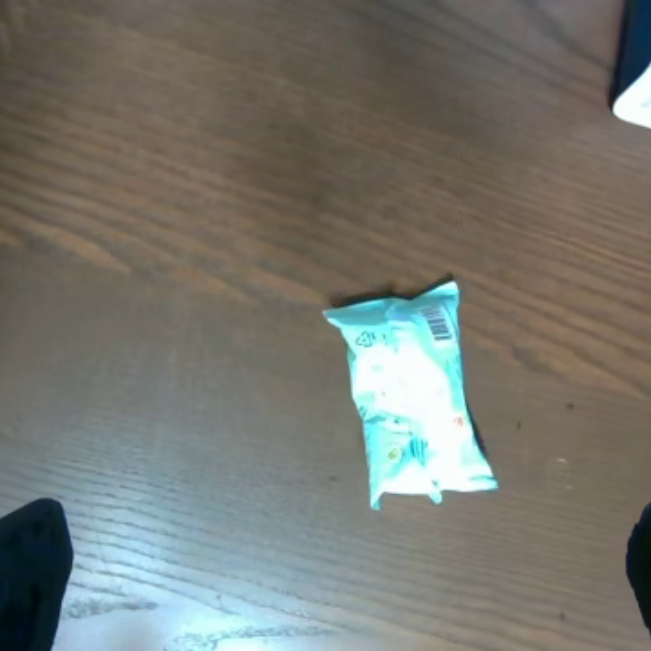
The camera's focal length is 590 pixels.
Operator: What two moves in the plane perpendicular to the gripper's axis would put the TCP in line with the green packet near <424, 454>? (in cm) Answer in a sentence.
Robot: The gripper should go 4.4 centimetres to the right and 13.9 centimetres down.
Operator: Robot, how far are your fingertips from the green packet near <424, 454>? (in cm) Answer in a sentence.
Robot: That's about 24.4 centimetres.
